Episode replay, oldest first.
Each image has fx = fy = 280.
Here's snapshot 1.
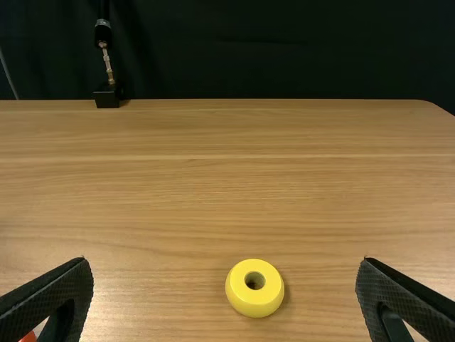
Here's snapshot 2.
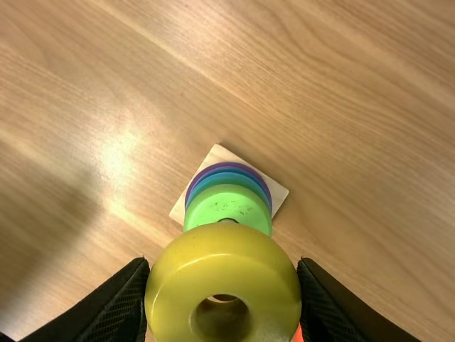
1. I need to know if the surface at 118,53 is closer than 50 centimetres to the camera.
yes
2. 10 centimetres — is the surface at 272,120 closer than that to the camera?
no
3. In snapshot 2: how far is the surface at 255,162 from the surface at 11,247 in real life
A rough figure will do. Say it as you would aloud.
twenty-seven centimetres
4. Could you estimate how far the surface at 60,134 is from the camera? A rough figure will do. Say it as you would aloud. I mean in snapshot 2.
twenty-eight centimetres
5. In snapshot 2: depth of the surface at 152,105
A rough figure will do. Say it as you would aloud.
twenty-seven centimetres
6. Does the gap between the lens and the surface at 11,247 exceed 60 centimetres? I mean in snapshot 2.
no
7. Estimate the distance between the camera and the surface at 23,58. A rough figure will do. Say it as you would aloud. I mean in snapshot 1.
sixty-seven centimetres
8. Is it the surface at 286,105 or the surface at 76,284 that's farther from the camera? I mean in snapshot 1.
the surface at 286,105
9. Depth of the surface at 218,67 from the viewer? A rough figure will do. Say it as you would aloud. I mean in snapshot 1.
sixty-eight centimetres
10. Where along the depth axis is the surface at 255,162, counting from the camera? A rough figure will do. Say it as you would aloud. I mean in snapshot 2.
twenty-eight centimetres
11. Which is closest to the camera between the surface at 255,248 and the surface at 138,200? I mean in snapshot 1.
the surface at 255,248
